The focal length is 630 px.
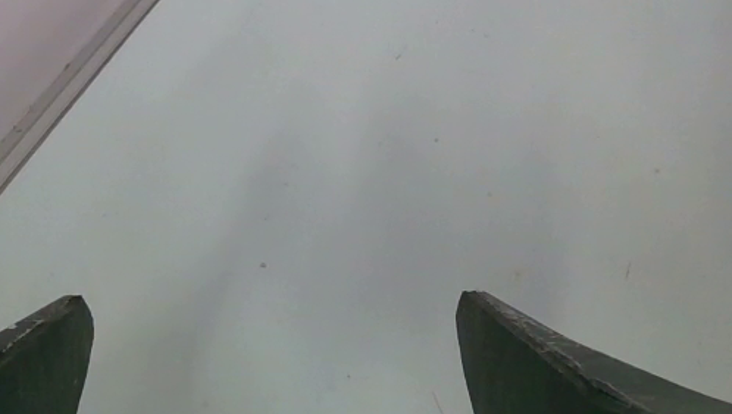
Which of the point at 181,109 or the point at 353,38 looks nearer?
the point at 181,109

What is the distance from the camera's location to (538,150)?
347 millimetres

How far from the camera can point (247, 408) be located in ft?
0.800

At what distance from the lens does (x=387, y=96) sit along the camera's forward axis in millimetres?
369

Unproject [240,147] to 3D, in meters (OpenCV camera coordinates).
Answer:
(-0.068, -0.032, 0.337)

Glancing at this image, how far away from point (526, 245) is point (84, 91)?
0.264m

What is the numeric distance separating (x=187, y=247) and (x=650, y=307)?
0.681ft

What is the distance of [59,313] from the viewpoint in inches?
4.77

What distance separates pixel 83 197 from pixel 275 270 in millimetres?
110

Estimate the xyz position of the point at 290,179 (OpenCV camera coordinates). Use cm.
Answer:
(-4.0, -1.4, 32.4)

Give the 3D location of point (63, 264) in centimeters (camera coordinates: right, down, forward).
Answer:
(-14.2, 2.7, 28.1)

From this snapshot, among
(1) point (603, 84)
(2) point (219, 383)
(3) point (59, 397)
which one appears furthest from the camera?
(1) point (603, 84)

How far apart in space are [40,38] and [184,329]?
23.4cm

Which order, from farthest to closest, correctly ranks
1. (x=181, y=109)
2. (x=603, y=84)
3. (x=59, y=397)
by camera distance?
1. (x=603, y=84)
2. (x=181, y=109)
3. (x=59, y=397)

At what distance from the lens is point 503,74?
1.267ft

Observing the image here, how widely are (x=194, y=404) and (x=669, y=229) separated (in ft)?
0.761

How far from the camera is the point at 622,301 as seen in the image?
28.9cm

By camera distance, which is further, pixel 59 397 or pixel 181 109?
pixel 181 109

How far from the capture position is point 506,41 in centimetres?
40.6

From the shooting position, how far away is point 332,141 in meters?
0.343

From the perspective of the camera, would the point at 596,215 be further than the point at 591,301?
Yes

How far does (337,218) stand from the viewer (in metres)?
0.310

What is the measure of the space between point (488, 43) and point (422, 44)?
0.040m
